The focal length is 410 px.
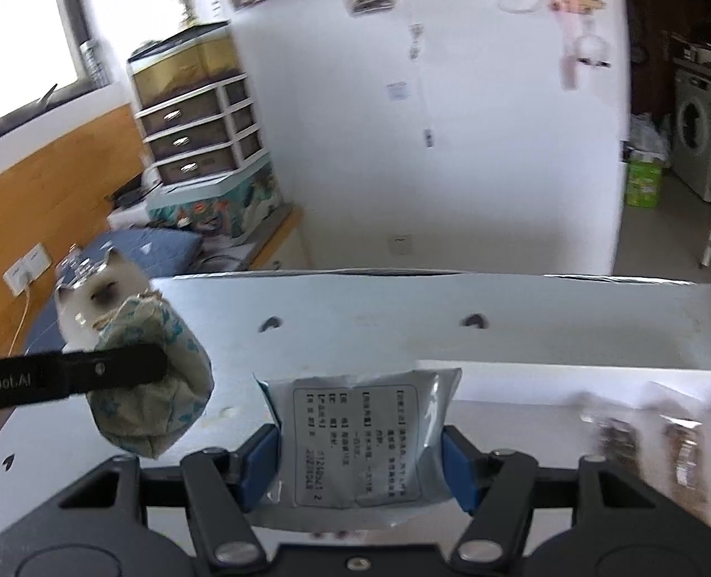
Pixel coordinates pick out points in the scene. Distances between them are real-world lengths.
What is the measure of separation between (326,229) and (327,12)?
766mm

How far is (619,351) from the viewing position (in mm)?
372

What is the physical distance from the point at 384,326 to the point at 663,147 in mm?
2305

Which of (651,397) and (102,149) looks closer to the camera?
(651,397)

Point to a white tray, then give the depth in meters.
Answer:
[576,385], 0.320 meters

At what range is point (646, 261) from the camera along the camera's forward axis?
5.229 ft

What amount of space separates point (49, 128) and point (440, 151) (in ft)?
4.26

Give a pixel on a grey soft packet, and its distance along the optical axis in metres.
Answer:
(354, 440), 0.126 metres

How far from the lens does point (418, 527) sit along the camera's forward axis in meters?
0.27

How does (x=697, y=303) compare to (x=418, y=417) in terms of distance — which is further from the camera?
(x=697, y=303)

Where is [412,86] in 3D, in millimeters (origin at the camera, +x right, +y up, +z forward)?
(161, 598, 1109)

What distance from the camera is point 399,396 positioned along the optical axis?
0.430 feet

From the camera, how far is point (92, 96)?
119.4cm

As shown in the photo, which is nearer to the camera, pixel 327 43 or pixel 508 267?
pixel 327 43

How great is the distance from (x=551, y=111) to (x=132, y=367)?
1218 millimetres

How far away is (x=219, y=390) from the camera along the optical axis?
45.1 cm

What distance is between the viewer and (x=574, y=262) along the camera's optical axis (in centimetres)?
129.5

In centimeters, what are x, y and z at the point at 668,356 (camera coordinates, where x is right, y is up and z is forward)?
(33.5, -6.3, 34.7)

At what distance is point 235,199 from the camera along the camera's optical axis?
1202 mm
